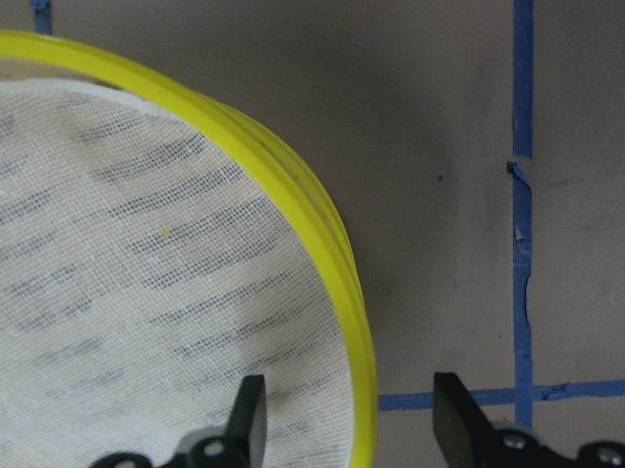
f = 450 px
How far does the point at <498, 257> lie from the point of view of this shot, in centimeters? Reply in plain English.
Relative to the camera, the point at <498, 257> sits at a depth of 24.5 cm.
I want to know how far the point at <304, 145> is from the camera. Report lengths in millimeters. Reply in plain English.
From where the picture was taken, the point at <304, 145> is about 238 mm away.
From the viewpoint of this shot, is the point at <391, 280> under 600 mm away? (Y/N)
Y
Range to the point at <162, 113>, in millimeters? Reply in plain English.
The z-distance from the camera to the point at <162, 113> is 142 mm.
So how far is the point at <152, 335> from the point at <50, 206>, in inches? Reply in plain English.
The point at <152, 335> and the point at <50, 206> are 2.2 in apart.
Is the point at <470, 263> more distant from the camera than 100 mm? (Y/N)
Y
